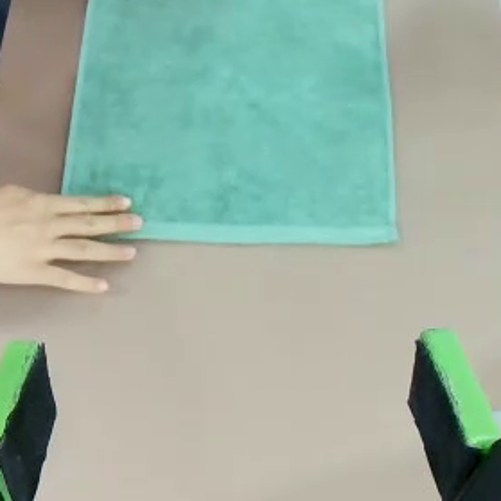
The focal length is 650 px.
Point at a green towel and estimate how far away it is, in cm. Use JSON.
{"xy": [234, 106], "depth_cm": 69.7}
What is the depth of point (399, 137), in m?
0.68
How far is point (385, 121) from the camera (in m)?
0.68
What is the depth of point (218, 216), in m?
0.66
